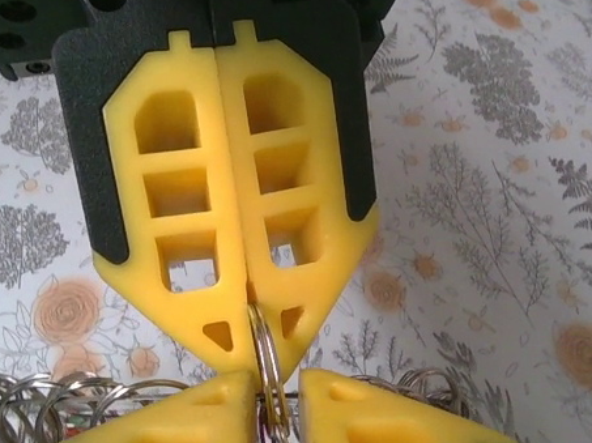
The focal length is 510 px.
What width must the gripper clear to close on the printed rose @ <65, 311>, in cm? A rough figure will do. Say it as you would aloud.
Four centimetres

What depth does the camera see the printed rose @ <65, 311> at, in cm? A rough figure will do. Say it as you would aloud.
Thirty-one centimetres

